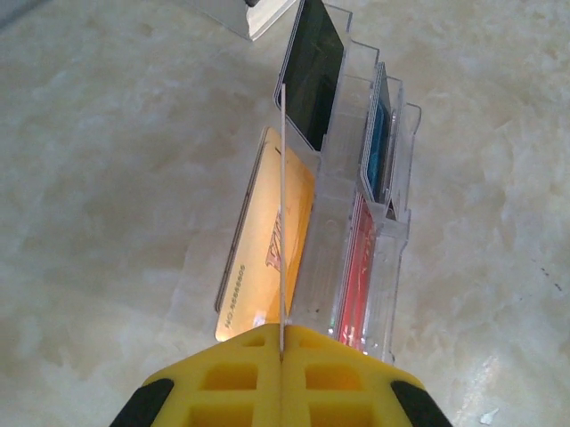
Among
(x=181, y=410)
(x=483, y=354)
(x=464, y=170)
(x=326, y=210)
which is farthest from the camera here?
(x=464, y=170)

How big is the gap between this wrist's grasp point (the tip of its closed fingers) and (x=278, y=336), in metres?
0.01

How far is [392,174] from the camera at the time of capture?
0.23m

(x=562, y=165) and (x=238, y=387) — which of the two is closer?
(x=238, y=387)

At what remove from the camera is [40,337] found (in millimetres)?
227

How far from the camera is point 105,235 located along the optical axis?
25.1cm

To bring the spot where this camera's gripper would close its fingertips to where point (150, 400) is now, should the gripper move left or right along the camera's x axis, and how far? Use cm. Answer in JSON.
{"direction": "left", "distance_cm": 2.2}

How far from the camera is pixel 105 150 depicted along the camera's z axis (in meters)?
0.27

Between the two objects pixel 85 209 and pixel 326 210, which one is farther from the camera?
pixel 85 209

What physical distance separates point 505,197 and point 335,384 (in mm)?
280

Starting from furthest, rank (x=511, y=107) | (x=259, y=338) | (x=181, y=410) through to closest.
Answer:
(x=511, y=107) → (x=259, y=338) → (x=181, y=410)

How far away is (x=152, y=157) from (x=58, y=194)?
73mm

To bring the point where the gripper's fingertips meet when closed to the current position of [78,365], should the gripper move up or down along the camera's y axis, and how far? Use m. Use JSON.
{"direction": "down", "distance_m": 0.062}

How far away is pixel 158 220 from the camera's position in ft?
0.85

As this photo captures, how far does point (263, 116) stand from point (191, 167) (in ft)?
0.24

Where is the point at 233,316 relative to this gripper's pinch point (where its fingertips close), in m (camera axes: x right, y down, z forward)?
(-0.019, 0.005, 0.043)

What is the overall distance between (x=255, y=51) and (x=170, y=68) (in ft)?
0.25

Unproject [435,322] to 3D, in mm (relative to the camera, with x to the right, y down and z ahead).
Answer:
(113, 76, 250)

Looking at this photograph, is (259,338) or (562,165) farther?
(562,165)

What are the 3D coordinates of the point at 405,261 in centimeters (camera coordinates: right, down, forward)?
(9.5, 3.4, 26.2)

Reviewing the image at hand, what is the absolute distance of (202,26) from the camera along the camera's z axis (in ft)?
1.04

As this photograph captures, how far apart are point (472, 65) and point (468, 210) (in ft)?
0.49

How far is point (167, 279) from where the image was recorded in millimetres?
245

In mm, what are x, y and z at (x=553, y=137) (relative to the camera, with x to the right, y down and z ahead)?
(244, -70, 309)

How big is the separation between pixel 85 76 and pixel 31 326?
7.91 inches

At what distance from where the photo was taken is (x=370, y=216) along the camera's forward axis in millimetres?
216

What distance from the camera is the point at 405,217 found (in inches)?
10.72
